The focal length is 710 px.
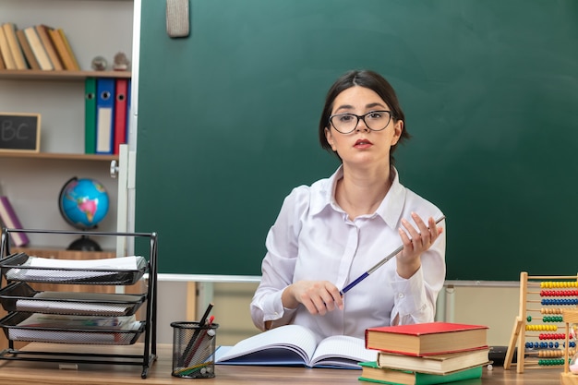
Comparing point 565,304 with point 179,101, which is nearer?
point 565,304

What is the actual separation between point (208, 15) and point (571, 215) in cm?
150

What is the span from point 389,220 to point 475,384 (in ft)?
2.53

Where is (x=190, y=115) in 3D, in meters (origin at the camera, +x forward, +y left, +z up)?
(2.61, 0.36, 0.28)

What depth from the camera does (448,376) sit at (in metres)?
1.37

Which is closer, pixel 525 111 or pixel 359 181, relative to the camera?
pixel 359 181

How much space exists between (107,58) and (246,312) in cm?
179

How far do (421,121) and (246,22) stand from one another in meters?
0.73

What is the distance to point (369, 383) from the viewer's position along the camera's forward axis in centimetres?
137

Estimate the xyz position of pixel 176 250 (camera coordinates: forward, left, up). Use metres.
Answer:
(2.62, 0.41, -0.21)

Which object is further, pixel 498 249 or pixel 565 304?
pixel 498 249

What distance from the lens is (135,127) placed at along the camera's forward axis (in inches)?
103

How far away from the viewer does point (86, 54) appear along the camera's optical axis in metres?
4.19

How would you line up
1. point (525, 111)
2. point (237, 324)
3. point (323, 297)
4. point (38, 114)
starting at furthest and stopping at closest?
point (38, 114)
point (237, 324)
point (525, 111)
point (323, 297)

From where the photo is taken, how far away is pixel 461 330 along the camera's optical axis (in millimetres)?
1420

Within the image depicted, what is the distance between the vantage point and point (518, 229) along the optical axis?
2576 millimetres

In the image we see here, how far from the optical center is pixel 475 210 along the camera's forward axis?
2.58 m

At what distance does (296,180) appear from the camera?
2.60 meters

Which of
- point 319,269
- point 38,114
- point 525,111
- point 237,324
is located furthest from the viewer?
point 38,114

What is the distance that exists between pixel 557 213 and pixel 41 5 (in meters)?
3.15

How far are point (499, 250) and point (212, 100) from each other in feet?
3.85

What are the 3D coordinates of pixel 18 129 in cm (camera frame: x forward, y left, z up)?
(400, 151, 35)

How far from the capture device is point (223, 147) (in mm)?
2604
